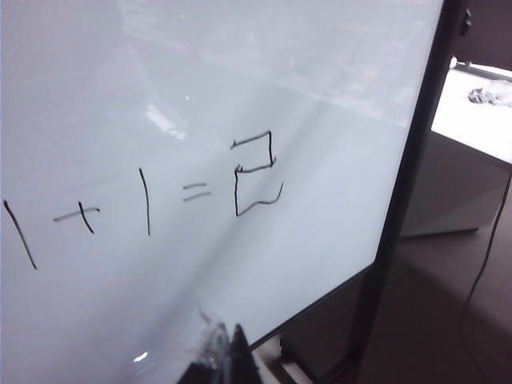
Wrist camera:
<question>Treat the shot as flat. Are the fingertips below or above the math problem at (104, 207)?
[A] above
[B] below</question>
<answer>B</answer>
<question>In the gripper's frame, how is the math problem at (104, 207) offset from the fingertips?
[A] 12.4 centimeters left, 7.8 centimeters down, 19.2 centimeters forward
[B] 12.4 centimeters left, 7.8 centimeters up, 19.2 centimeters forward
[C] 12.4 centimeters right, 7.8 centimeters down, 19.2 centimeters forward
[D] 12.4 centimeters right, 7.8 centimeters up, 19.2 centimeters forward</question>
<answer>A</answer>
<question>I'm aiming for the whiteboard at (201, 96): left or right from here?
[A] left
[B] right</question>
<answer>A</answer>
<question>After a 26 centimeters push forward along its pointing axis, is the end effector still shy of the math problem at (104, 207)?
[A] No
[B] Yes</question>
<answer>A</answer>
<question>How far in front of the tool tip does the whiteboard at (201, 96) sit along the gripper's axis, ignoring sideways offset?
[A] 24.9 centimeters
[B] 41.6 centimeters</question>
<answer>A</answer>
